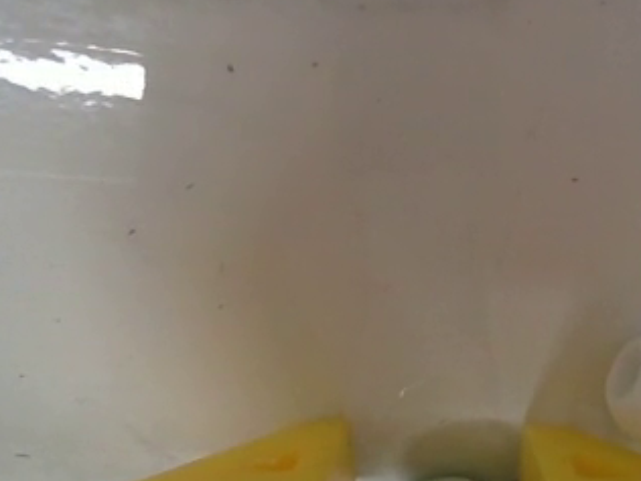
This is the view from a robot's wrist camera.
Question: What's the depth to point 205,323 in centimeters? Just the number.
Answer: 8.4

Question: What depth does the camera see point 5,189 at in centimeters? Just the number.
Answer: 7.5

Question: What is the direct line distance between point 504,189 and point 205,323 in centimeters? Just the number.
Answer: 3.3

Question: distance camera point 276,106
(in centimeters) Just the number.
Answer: 6.7

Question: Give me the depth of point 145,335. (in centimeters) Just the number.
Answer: 8.6

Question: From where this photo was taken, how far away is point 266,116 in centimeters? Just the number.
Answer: 6.8

